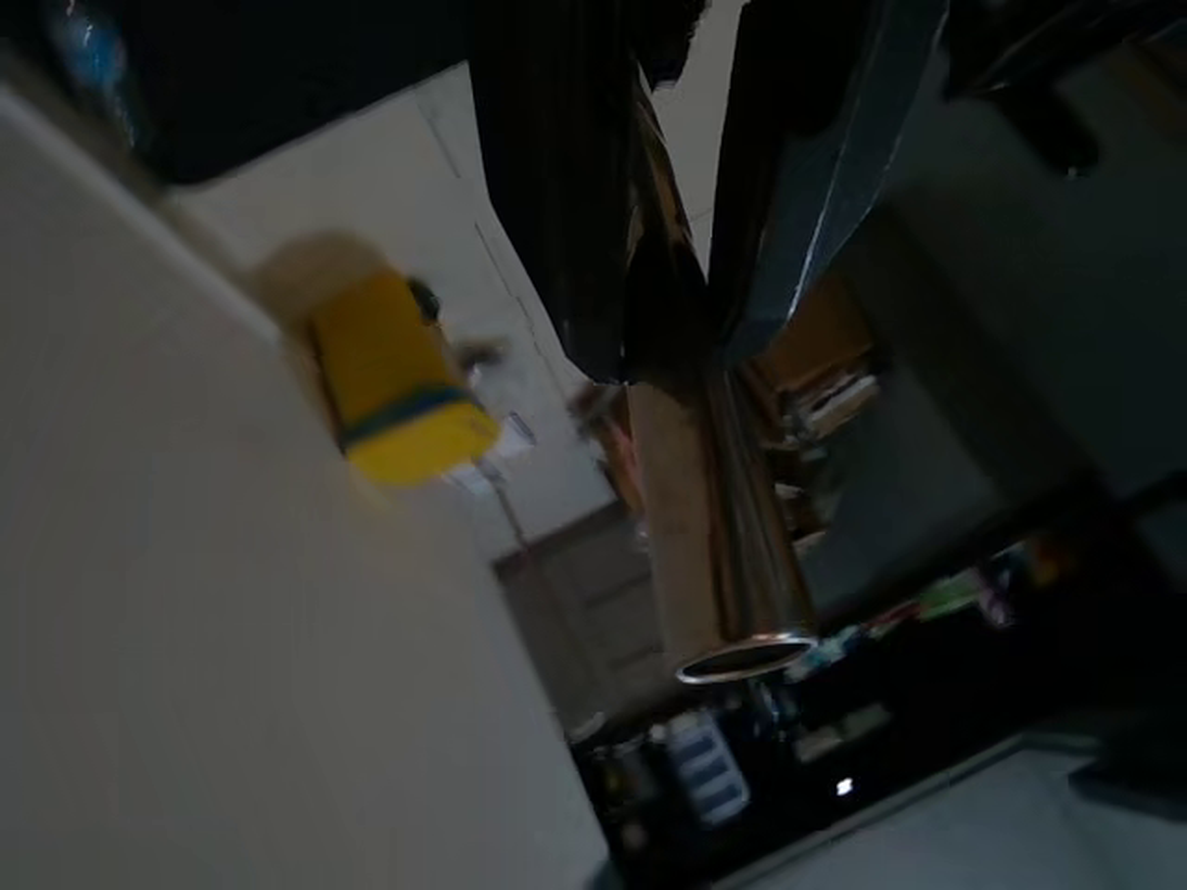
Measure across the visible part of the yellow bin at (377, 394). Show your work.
Physical size ≈ 17.5 cm
Endpoints: (337, 420), (442, 354)
Size in the image = √((442 − 337)² + (420 − 354)²) = 124 px
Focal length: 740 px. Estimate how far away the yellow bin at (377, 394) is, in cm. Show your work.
Depth = focal length × physical size ÷ size in the image = 740 × 17.5 ÷ 124 = 104.4 cm
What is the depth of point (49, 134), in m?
0.655
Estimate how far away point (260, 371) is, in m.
0.892
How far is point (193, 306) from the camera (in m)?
0.809
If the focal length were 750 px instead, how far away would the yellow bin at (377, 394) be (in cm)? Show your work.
Depth = focal length × physical size ÷ size in the image = 750 × 17.5 ÷ 124 = 105.8 cm
